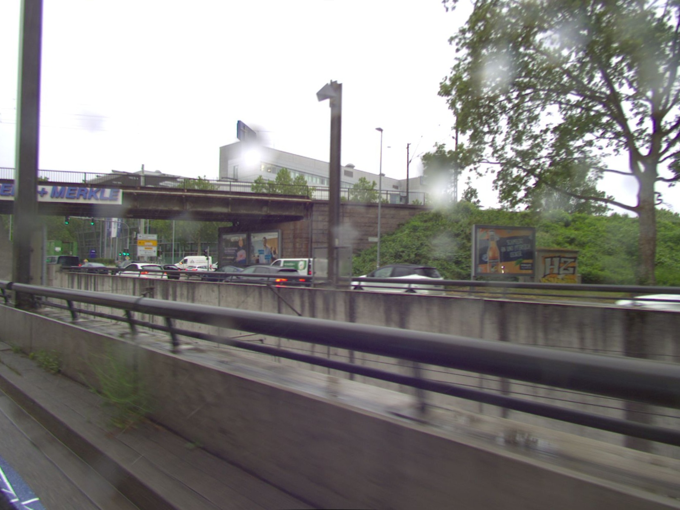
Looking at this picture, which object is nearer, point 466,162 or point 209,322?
point 209,322

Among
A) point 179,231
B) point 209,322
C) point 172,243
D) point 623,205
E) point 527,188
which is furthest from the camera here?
point 179,231

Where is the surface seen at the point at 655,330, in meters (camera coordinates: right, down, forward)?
(5.60, 1.30, 7.65)

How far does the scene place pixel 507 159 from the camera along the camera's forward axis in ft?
73.0

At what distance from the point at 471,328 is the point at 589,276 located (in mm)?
21850

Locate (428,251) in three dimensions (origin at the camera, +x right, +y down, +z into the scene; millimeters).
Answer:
(5916, -226, 28671)

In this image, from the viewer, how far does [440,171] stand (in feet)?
82.1

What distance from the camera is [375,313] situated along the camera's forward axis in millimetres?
11575

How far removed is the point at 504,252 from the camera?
79.2 feet

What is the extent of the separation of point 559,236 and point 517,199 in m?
11.2

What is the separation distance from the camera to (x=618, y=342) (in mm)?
7983

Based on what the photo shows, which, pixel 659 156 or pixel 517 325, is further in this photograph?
pixel 659 156

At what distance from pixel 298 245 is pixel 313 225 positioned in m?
1.86

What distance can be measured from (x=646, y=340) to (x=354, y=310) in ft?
21.9

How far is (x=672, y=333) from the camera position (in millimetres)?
7475

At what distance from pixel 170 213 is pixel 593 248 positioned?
108 ft

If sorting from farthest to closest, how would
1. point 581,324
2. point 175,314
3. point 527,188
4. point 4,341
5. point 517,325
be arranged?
point 527,188, point 175,314, point 517,325, point 581,324, point 4,341

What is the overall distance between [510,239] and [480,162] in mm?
4644

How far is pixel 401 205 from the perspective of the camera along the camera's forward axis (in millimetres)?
33908

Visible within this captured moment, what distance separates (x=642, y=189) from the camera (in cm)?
1916

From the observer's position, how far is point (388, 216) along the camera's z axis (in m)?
33.8

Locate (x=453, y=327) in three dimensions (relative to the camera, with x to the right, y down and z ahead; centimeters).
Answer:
(267, 167, 1009)

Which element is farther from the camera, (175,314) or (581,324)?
(175,314)
